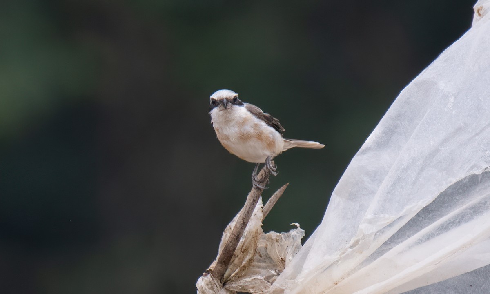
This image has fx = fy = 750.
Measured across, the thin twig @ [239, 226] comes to 8 millimeters.
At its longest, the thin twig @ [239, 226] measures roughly 100 millimeters.
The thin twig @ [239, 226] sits 570 millimeters from the camera.
